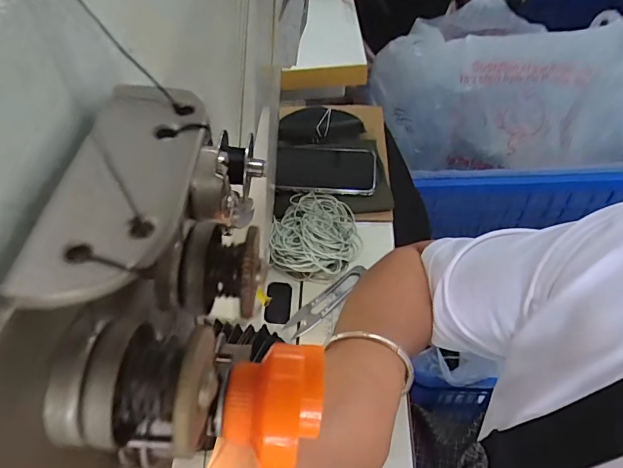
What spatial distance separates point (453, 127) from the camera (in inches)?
37.95

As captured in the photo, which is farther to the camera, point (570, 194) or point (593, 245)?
point (570, 194)

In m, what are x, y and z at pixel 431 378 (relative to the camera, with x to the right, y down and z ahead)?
(0.168, 0.202, 0.631)

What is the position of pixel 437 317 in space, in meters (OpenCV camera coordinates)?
(0.105, 0.070, 0.377)

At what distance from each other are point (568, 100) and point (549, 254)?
0.826m

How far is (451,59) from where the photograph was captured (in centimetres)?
99.8

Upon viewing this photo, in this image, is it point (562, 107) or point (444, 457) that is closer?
point (444, 457)

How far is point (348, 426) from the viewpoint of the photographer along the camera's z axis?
228mm

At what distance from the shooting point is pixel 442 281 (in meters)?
0.369

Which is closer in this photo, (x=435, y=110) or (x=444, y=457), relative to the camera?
(x=444, y=457)

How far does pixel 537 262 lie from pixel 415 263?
122mm

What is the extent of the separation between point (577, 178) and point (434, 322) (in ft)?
2.242

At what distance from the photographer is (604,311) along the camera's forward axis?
0.839 feet

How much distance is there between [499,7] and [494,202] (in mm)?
537

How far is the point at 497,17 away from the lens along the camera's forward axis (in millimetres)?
1114

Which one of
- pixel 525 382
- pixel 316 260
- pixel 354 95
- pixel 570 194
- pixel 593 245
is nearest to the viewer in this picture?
pixel 593 245

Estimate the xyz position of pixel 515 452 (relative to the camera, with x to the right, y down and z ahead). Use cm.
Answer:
(12.7, 13.6, 28.1)

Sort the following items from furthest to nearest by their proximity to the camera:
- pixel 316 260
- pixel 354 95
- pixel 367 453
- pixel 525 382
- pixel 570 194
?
pixel 354 95 > pixel 570 194 > pixel 316 260 > pixel 525 382 > pixel 367 453

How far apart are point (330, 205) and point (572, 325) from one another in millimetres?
347

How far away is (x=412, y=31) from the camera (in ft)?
3.953

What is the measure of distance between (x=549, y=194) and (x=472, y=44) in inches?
13.95

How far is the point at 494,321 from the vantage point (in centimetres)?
32.4

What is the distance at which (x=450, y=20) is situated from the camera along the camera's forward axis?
1171mm
